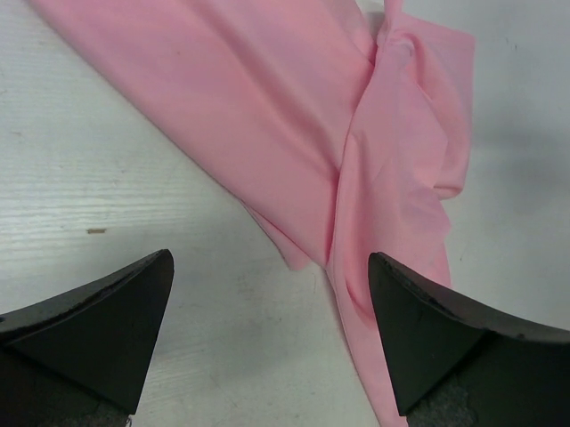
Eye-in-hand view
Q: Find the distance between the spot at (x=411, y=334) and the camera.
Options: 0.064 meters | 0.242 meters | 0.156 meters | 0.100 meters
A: 0.100 meters
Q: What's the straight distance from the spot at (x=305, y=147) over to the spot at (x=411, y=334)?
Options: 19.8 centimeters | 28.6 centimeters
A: 19.8 centimeters
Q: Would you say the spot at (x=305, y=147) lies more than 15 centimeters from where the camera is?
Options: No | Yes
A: Yes
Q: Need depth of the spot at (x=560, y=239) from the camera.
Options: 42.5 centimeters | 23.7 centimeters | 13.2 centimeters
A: 42.5 centimeters
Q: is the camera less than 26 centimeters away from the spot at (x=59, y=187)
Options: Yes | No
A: Yes
